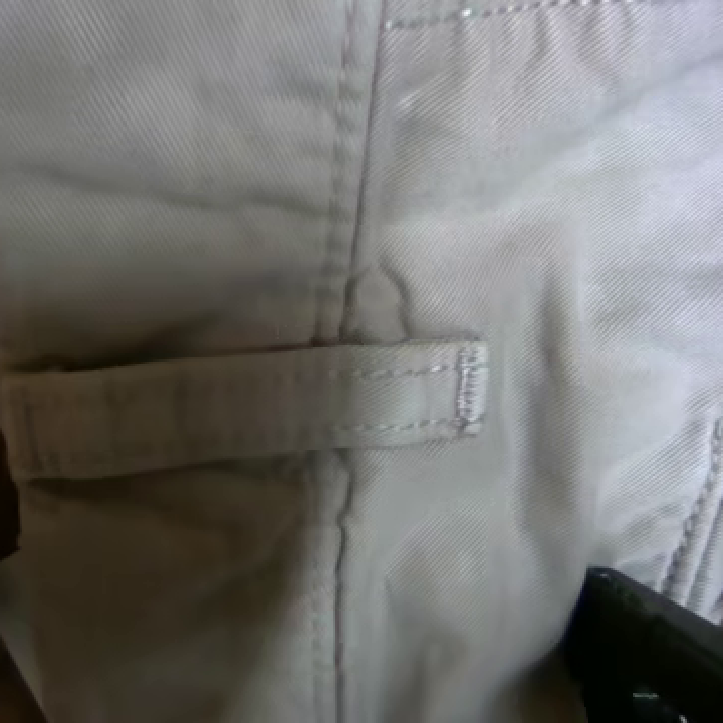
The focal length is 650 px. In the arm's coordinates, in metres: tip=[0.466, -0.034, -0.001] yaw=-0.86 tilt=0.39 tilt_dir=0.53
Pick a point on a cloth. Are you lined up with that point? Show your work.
Cloth: pixel (434, 264)
Going straight down, the gripper lands at: (261, 594)
Error right in the picture ≈ 0.025 m
Error up in the picture ≈ 0.049 m
Picture right, in the arm's axes = (cos(yaw), sin(yaw)) = (cos(-0.86), sin(-0.86)) = (0.652, -0.758)
Picture up, in the arm's axes = (-sin(yaw), cos(yaw)) = (0.758, 0.652)
Move = error right · picture right + error up · picture up = 0.025 · (0.652, -0.758) + 0.049 · (0.758, 0.652) = (0.053, 0.013) m
Goal = tip + move = (0.466, -0.034) + (0.053, 0.013) = (0.519, -0.021) m
Distance to move = √(0.053² + 0.013²) = 0.055 m
Lined up (within 0.02 m)? 0.055 ≥ 0.02, so no
